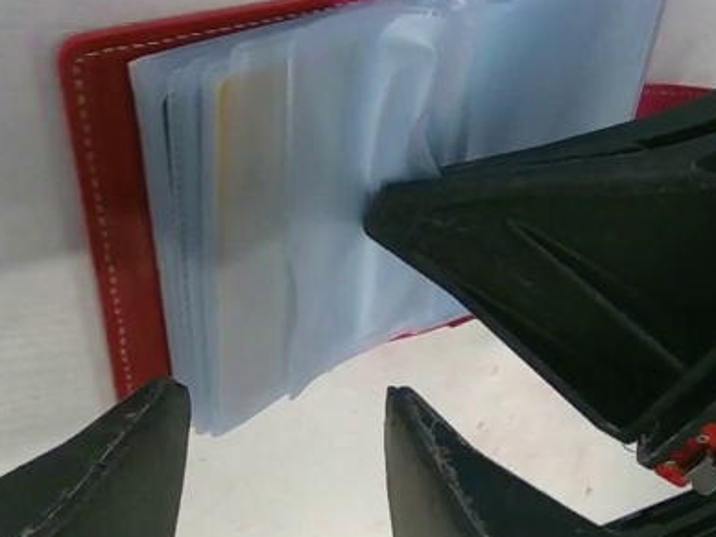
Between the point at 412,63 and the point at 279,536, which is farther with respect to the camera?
the point at 279,536

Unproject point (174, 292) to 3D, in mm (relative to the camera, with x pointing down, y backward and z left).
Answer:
(6, -184, 43)

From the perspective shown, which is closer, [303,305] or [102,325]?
[102,325]

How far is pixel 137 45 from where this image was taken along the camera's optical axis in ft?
0.499

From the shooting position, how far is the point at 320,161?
18.3 centimetres

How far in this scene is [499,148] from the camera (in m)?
0.212

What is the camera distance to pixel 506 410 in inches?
12.06

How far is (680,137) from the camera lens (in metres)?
0.175

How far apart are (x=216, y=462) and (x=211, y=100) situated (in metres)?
0.115

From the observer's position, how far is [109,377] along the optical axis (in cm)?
19.2

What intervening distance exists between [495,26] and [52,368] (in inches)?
5.16

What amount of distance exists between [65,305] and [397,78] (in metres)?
0.090

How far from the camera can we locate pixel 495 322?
0.191 m

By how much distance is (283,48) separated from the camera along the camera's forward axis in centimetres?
16.5

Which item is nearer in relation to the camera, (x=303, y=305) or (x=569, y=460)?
(x=303, y=305)

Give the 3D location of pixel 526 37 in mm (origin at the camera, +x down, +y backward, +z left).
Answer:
(-56, -200, -41)

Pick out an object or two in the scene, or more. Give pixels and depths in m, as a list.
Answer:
- tan card (242, 198): 0.177 m

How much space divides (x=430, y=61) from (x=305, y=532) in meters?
0.170
